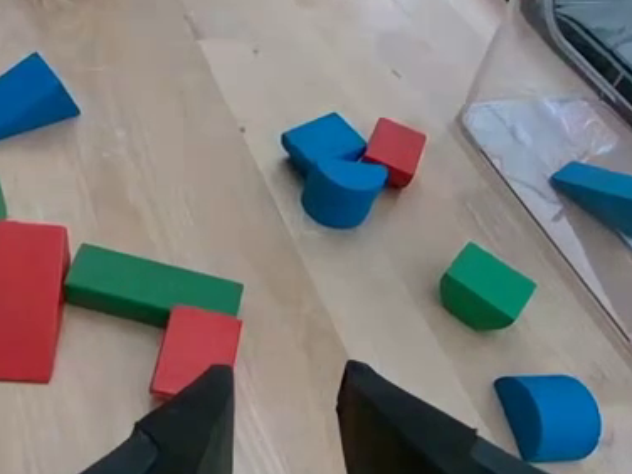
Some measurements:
Can you tell me the distance from the gripper's fingers to the chunky green block at (120, 284)?

It's 14.0 centimeters.

how much further forward from fingertips to the green cube at (484, 293)

It's 14.3 centimeters.

Along the direction of approach, how far does the small red cube at (395, 145) lie ahead of the tips?

About 21.9 centimeters along the axis.

how to center the jaws on the small red cube at (395, 145)? left or right, up or down, how much

Shift it 7.5 centimeters right and 2.3 centimeters up.

How big is the sideways gap from the hand to the green cube at (484, 293), and which way?

10.3 centimeters right or so.

